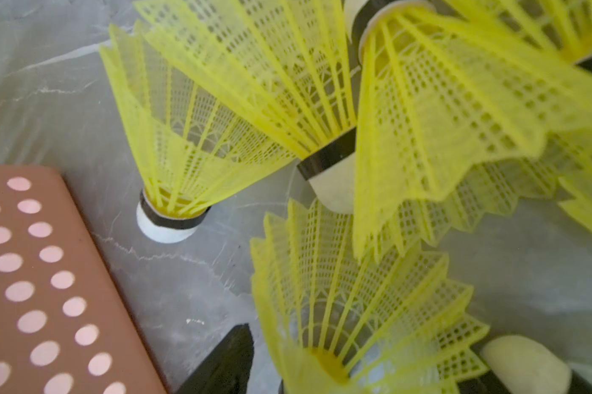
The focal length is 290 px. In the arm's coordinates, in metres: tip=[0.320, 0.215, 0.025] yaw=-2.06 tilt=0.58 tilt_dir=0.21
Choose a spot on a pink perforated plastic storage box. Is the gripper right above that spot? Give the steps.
Pink perforated plastic storage box: pixel (36, 357)
Going straight down, the gripper lands at: (346, 331)
Offset right in the image: about -0.127 m
Offset up in the image: about -0.021 m
Image right, in the arm's axes = (cos(yaw), sin(yaw)) = (cos(-2.06), sin(-2.06)) = (-0.470, -0.883)
Image up, in the arm's axes = (-sin(yaw), cos(yaw)) = (0.883, -0.470)
Move = offset right * image right + offset up * image up = -0.127 * (-0.470, -0.883) + (-0.021) * (0.883, -0.470) = (0.041, 0.122) m
New position = tip + move = (0.320, 0.215) + (0.041, 0.122) = (0.361, 0.337) m
Distance to move = sqrt(0.041^2 + 0.122^2) = 0.129 m
Lined up (within 0.02 m)? 0.129 >= 0.02, so no
